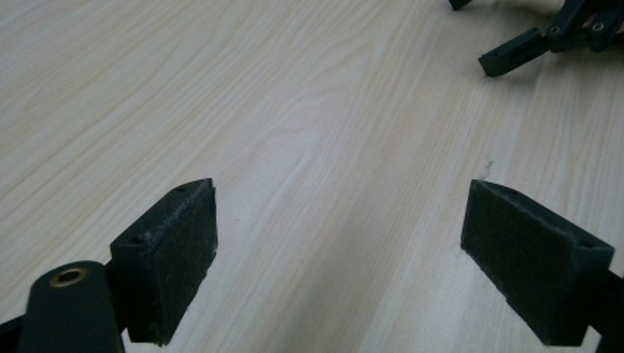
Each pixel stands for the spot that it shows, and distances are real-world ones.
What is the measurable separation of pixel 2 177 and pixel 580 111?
40.4 centimetres

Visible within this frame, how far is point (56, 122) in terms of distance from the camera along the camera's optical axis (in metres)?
0.222

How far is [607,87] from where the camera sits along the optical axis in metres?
0.253

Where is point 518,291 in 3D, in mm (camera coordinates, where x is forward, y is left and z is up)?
(77, -50, -28)

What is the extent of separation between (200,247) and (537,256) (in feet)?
0.268

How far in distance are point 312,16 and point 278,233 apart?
204mm

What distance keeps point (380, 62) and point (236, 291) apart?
0.203 metres

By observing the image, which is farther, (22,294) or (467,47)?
(467,47)

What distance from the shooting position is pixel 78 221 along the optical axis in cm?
18.7

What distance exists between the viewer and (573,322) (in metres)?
0.067

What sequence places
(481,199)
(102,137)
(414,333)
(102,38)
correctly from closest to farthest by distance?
(481,199), (414,333), (102,137), (102,38)

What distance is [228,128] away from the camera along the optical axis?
0.223 m

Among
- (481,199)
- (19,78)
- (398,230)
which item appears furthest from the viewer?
(19,78)

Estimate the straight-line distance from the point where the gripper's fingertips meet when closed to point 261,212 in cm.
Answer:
9.0

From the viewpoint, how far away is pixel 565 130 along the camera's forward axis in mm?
231

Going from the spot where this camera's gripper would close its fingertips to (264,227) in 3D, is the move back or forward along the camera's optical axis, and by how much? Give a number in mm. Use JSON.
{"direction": "forward", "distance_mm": 75}

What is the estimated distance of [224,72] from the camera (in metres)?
0.250

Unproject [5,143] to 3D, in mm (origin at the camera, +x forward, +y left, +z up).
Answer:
(212, 205, 22)

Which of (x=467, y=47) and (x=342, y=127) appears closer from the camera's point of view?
(x=342, y=127)

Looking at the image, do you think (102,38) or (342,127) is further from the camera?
(102,38)

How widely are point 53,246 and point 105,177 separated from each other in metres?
0.047

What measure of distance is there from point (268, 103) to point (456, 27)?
0.189m

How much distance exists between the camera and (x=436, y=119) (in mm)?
232

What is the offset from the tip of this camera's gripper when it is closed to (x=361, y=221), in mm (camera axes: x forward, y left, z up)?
(79, -20, -19)

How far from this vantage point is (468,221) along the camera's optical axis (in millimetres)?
95

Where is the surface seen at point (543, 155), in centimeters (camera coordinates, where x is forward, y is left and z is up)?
(22.0, -16.0, 1.5)

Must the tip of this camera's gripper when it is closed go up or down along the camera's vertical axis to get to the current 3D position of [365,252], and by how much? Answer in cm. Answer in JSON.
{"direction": "down", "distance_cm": 3.6}
